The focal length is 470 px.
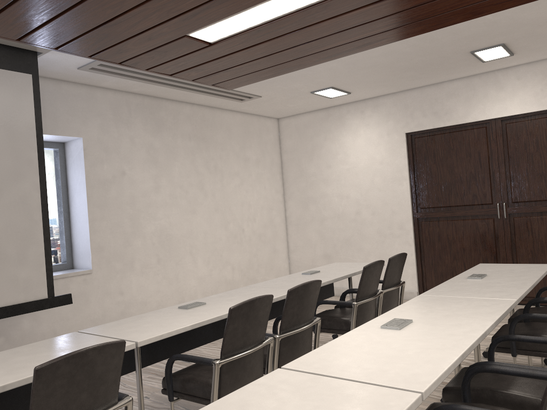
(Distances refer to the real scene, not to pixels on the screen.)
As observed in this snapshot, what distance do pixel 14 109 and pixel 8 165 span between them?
0.48 meters

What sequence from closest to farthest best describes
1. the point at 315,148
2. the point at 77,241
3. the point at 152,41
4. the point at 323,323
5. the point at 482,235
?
the point at 152,41 → the point at 323,323 → the point at 77,241 → the point at 482,235 → the point at 315,148

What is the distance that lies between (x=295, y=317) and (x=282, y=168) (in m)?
5.12

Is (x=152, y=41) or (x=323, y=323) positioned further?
(x=323, y=323)

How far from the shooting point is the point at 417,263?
6.62m

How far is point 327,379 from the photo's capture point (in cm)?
171

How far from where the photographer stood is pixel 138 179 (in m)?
5.63

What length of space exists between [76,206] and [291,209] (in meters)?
3.61

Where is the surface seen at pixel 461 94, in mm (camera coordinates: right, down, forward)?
(2441, -1439, 6140)

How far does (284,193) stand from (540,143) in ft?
12.5

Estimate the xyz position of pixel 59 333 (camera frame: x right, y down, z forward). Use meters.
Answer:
(-2.15, 1.29, 4.76)

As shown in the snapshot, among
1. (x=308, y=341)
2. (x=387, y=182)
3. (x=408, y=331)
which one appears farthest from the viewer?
(x=387, y=182)

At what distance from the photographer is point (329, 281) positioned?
397 cm

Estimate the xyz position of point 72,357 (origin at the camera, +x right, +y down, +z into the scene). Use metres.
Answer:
(-0.74, 0.56, 1.75)

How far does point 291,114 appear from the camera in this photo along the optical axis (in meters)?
7.67

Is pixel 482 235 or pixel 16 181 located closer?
pixel 16 181

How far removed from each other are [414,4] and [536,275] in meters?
2.16

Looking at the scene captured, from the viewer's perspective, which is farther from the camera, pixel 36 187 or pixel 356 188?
pixel 356 188

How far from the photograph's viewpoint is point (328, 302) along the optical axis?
12.4 ft

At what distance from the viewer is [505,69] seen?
5.82 meters

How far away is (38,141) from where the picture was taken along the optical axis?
161 inches

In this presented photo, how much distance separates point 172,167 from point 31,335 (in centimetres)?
252

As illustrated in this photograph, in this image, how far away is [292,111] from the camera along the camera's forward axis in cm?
747
